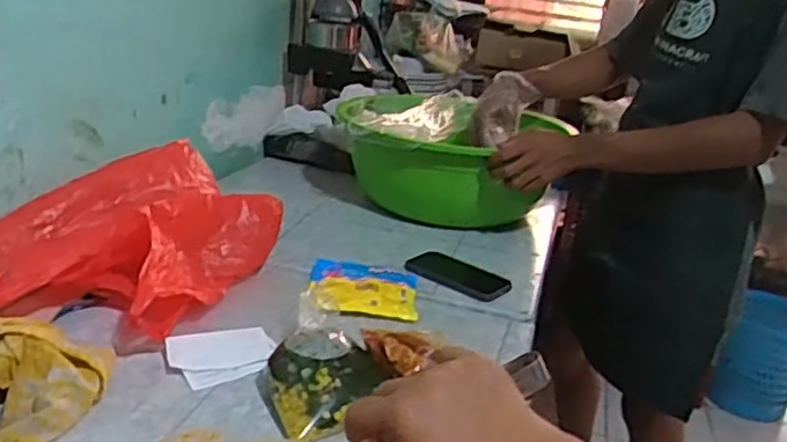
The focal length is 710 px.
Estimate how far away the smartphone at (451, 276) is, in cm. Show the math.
Opposite edges: (412, 258), (504, 294)
Actual size parallel to the image plane ≈ 14.5 cm
Apparent size = √((504 − 412)² + (294 − 258)²) = 99 px
Depth = focal length × actual size / apparent size = 710 × 14.5 / 99 = 104.0 cm
